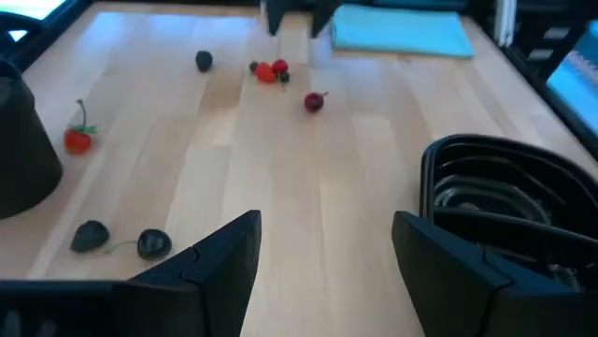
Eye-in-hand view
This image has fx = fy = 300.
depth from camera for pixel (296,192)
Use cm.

29.5 centimetres

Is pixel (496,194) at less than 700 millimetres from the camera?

yep

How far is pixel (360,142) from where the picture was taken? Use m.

0.344 metres

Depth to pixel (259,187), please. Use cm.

29.6 centimetres

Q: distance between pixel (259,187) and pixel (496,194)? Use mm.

234 millimetres

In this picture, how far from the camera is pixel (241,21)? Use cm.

51.7 centimetres

